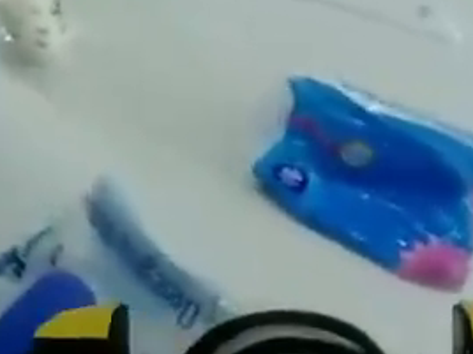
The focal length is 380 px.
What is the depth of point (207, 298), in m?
0.152
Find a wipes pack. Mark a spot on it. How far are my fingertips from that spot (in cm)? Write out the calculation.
Where the fingertips would meet: pixel (319, 299), depth ≈ 12.8 cm
Wipes pack: pixel (405, 187), depth ≈ 19.7 cm
Ahead = object depth - fingertip depth = 19.7 - 12.8 = 6.9 cm
Right of the fingertips ≈ 5.2 cm
Down from the fingertips ≈ -3.3 cm
Straight-line distance = √(ahead² + right² + down²) = √(6.9² + 5.2² + (-3.3)²) = 9.2 cm
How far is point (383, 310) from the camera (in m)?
0.171
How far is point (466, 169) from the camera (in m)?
0.183
